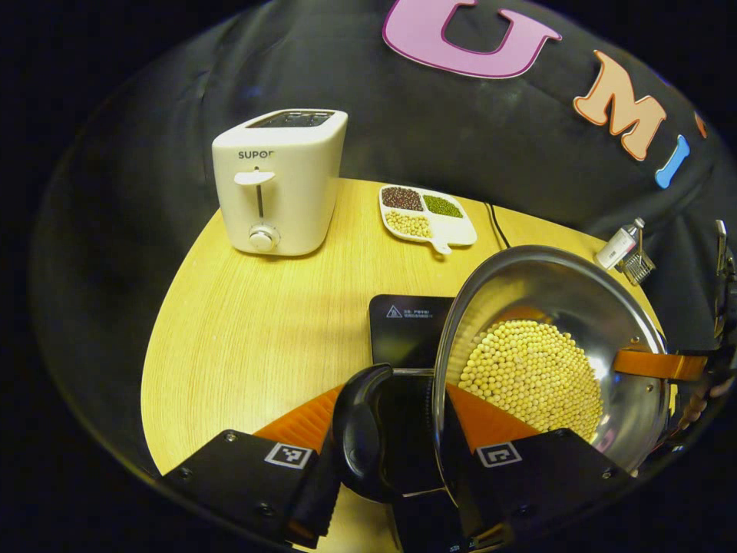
- Report the depth value at pixel 425,226. (Unit: cm)
- about 34.8 cm
- So how much further back is pixel 480,256 than pixel 312,302, then, in cm?
- about 9.7 cm
- Pixel 312,331: less than 30 cm from camera? True or false?
- true
- what depth is pixel 256,306 at
(Unit: cm)
- about 23.3 cm
